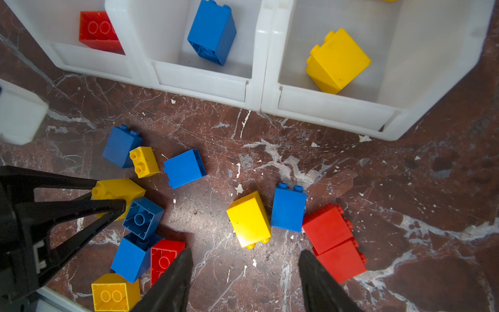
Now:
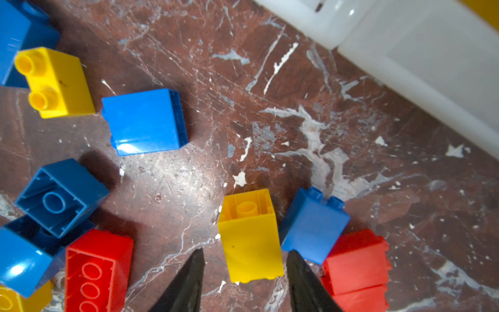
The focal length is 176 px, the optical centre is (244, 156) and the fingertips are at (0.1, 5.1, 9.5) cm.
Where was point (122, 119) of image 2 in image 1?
[173, 169]
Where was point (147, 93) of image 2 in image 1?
[183, 153]
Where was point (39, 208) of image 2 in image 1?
[133, 225]
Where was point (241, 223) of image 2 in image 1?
[238, 207]
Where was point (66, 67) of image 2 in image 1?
[147, 152]
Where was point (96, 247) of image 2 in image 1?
[165, 246]
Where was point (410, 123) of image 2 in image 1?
[327, 130]
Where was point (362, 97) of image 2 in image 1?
[293, 124]
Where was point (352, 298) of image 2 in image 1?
[332, 254]
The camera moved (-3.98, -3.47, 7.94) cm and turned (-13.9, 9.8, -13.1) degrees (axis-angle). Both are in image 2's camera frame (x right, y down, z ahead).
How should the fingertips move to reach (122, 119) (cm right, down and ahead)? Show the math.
Match in image 1: (173, 169)
Lens distortion: small, but non-square pixels can throw off triangulation
Depth by eye: about 9.9 cm
Right of the camera: about -6.9 cm
Down from the camera: about -1.9 cm
Offset = (right, down, depth) - fingertips = (-6.9, -1.9, 9.9) - (0.1, 5.1, 9.5) = (-7.0, -7.0, 0.4) cm
Between the fingers? no
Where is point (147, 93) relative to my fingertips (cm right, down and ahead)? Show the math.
Match in image 1: (183, 153)
Lens distortion: small
Corrected for the turn = (183, 153) rotated by (13.9, -9.8, 13.1) degrees = (151, 88)
Parallax in y = 88 - 93 = -5 px, too small to triangulate
Depth by eye: about 9.5 cm
Right of the camera: about -5.2 cm
Down from the camera: about -3.2 cm
Offset = (right, down, depth) - fingertips = (-5.2, -3.2, 9.5) - (0.1, 5.1, 9.5) = (-5.3, -8.3, 0.0) cm
Between the fingers? no
